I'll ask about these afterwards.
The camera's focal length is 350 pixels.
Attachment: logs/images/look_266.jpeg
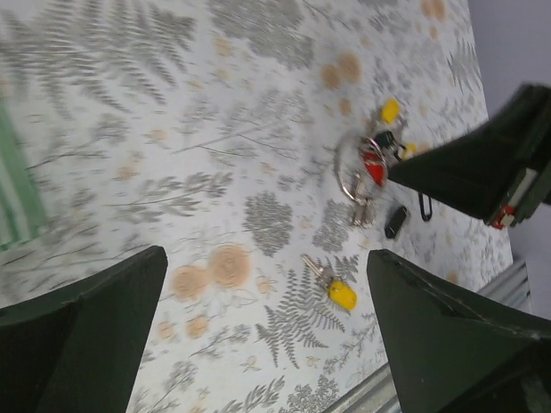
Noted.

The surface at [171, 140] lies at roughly 28.7 cm from the camera.
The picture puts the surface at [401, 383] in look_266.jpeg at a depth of 11.3 cm.
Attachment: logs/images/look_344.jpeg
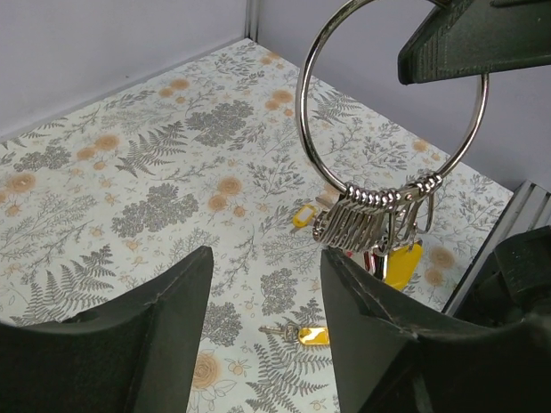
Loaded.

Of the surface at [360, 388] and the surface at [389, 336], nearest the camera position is the surface at [389, 336].
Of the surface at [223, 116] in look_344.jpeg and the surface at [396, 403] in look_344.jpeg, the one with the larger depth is the surface at [223, 116] in look_344.jpeg.
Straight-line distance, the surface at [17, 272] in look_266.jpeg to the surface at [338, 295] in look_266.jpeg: 28.7 cm.
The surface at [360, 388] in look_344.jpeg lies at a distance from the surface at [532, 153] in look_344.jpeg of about 73.6 cm.
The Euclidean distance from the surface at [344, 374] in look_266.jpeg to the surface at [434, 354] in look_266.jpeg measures 32.8 cm.
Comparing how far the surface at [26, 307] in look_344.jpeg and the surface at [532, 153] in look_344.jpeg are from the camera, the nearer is the surface at [26, 307] in look_344.jpeg.
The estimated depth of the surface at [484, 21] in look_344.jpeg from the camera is 12.7 cm.
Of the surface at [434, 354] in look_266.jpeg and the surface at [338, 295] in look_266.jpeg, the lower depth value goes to the surface at [434, 354] in look_266.jpeg.
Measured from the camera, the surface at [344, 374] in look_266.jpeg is 38.1 cm away.
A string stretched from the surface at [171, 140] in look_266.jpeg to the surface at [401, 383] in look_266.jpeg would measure 24.4 cm.
